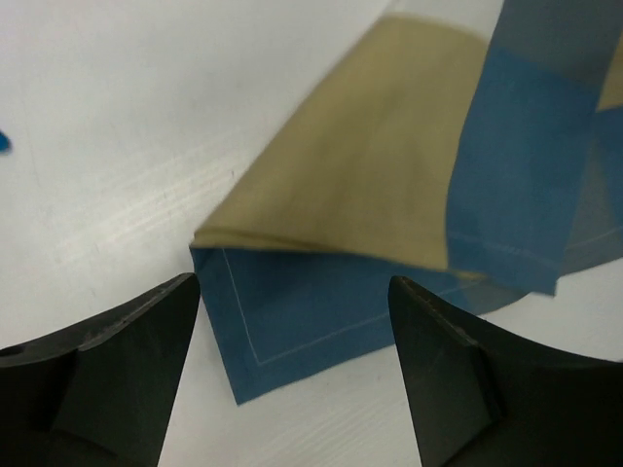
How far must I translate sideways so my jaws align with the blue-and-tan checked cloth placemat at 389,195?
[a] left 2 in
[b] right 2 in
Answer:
b
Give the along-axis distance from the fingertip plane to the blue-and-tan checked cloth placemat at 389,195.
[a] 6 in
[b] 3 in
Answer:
b
